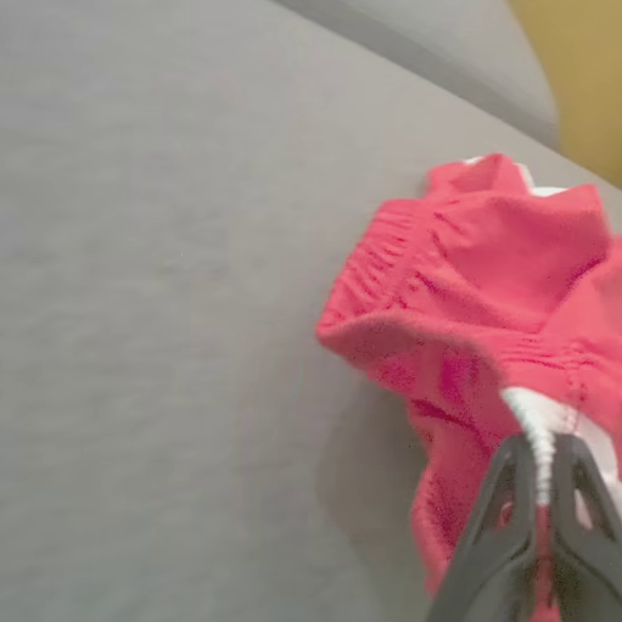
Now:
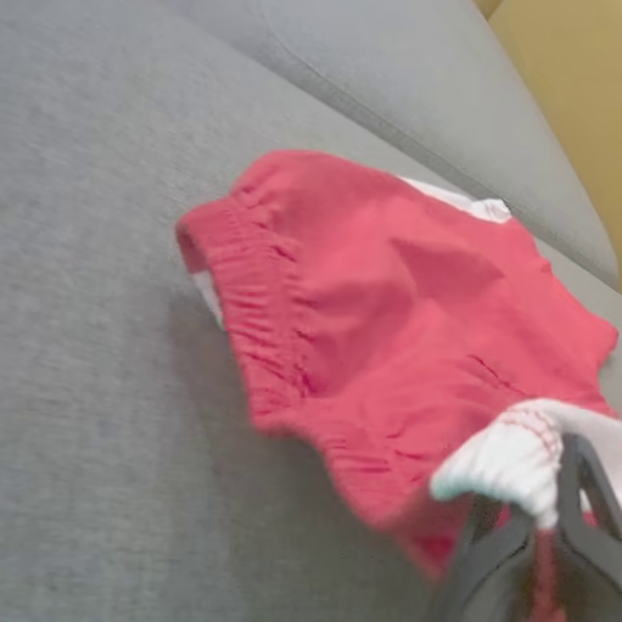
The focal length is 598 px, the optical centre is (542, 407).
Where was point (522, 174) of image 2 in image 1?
[434, 6]
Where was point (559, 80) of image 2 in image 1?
out of view
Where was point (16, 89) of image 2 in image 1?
out of view
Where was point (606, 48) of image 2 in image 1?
out of view
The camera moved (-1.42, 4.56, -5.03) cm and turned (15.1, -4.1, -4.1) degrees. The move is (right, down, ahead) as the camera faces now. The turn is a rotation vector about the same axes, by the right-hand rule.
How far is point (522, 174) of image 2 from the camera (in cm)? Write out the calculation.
Match in image 1: (434, 6)
Lens distortion: too large to triangulate
Depth by eye: about 71.8 cm
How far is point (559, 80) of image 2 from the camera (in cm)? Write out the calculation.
Match in image 1: out of view, so can't triangulate
Depth by eye: about 120.3 cm
